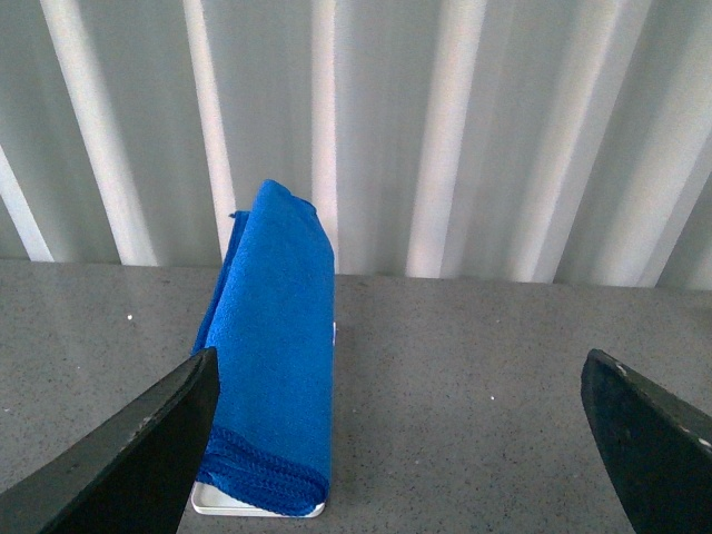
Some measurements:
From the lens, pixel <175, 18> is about 51.6 centimeters away.
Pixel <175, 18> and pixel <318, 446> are 50.7 centimeters apart.
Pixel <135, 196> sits 61.5 centimeters from the camera.
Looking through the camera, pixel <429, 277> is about 68.8 centimeters away.
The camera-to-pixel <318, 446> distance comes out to 28.8 centimeters.
